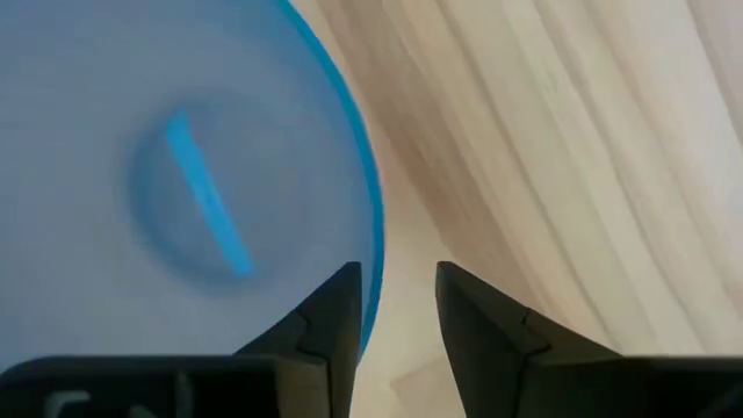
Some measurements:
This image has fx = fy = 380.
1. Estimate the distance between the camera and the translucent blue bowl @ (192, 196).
roughly 192 mm
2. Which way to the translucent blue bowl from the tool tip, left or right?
left
